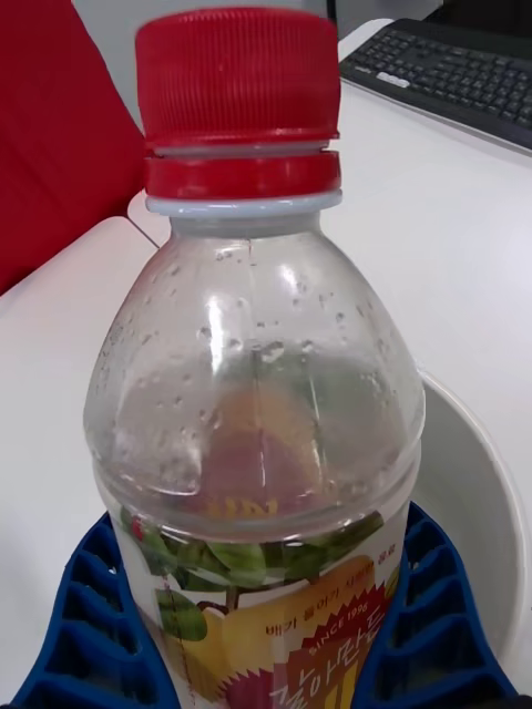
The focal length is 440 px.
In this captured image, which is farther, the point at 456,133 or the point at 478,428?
the point at 456,133

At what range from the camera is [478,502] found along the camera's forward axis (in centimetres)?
23.6

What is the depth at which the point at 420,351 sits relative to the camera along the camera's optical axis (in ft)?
1.57

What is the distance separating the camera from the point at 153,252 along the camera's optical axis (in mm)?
638

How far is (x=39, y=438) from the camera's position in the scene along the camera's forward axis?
53.6cm

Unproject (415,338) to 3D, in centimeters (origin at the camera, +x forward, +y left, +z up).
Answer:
(48.8, -17.2, 2.2)

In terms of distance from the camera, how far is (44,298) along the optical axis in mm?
646

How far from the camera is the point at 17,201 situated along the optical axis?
1.965 ft

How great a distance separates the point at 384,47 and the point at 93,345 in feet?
2.25

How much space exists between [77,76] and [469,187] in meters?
0.52

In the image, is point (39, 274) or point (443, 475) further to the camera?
point (39, 274)

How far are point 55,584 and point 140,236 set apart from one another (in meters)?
0.47

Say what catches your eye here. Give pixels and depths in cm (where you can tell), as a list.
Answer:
- clear bottle (255, 366)
- keyboard (443, 67): 66.6 cm

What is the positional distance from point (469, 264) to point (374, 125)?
0.29 meters

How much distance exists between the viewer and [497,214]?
53.8 centimetres

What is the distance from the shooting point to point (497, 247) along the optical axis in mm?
517

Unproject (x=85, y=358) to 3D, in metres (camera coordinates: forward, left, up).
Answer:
(0.578, 0.233, -0.001)

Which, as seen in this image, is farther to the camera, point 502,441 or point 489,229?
point 489,229
